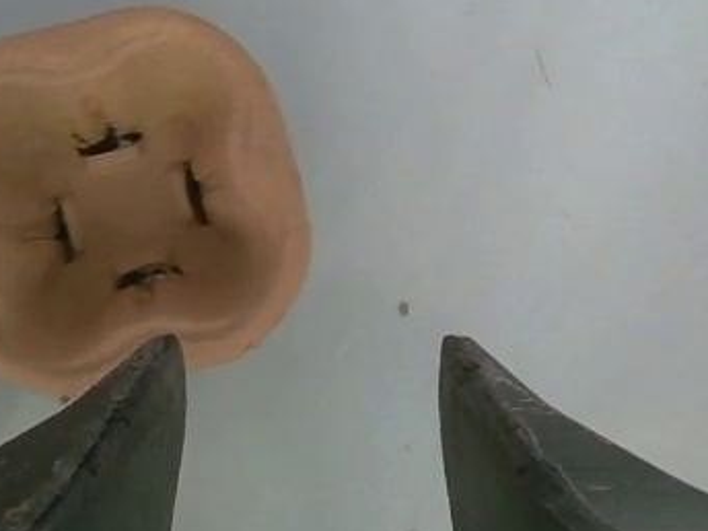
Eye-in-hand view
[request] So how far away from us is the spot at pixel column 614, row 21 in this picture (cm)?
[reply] 33.4
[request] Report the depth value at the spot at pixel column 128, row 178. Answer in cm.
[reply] 28.5
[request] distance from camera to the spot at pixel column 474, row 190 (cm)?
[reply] 33.2
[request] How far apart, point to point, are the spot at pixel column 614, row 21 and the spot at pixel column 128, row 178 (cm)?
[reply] 18.9
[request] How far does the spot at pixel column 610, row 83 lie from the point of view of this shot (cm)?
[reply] 33.4
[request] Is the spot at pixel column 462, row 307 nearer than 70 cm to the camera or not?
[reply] yes
